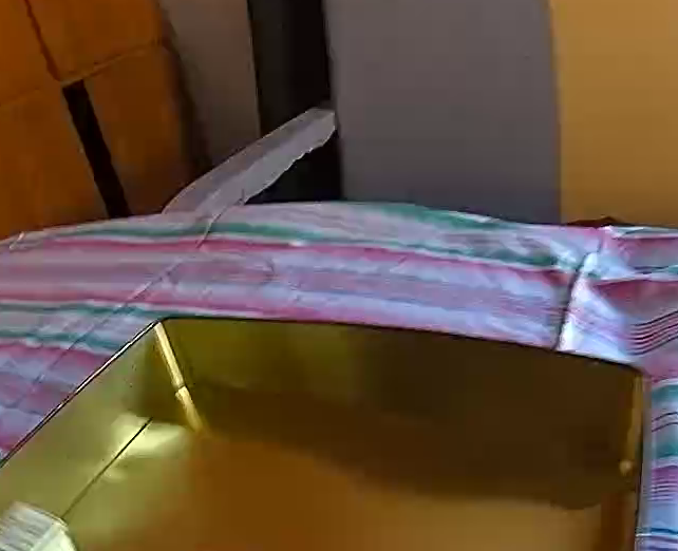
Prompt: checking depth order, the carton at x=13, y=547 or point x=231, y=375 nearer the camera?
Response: The carton at x=13, y=547.

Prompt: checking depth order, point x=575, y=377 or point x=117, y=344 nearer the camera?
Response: Point x=575, y=377.

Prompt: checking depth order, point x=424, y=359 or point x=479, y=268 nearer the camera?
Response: Point x=424, y=359.

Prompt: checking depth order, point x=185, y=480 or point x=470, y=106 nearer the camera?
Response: Point x=185, y=480.

